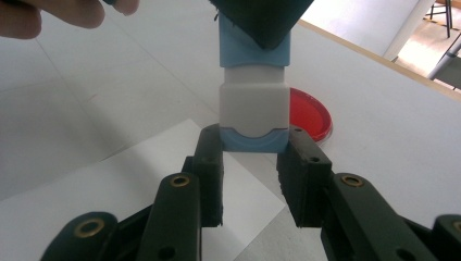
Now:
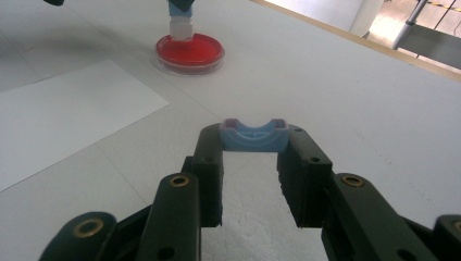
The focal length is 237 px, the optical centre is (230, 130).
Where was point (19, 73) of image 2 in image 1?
[83, 140]
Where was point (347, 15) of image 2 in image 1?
[382, 40]
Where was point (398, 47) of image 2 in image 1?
[435, 78]
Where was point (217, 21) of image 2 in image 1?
[297, 63]
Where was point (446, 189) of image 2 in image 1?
out of view
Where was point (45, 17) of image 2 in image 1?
[103, 48]
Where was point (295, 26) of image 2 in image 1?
[383, 75]
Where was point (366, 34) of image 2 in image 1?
[395, 58]
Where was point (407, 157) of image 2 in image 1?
out of view
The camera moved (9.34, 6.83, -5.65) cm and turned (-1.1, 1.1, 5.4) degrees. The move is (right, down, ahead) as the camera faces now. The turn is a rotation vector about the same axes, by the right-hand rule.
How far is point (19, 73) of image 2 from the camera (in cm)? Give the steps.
Match in image 1: (83, 140)
Lens distortion: small
Corrected for the turn = (83, 140) rotated by (1.1, -1.1, -5.4) degrees = (78, 150)
Disparity in y = 150 - 73 = 77 px
Pixels from centre = 150 - 130 = 20 px
Depth = (focal length · move down - pixels from centre · move ahead) / disparity = (237 · 6.83 - 20 · (-5.65)) / 77 = (1618.71 - (-113)) / 77 = 1731.71 / 77 = 22.5 cm
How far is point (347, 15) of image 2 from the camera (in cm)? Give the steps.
Match in image 1: (382, 40)
Lens distortion: small
Corrected for the turn = (382, 40) rotated by (1.1, -1.1, -5.4) degrees = (368, 22)
Disparity in x = 368 - 347 = 21 px
Pixels from centre = 368 - 230 = 138 px
Depth = (focal length · move right - pixels from centre · move ahead) / disparity = (237 · 9.34 - 138 · (-5.65)) / 21 = (2213.58 - (-779.7)) / 21 = 2993.28 / 21 = 142.5 cm
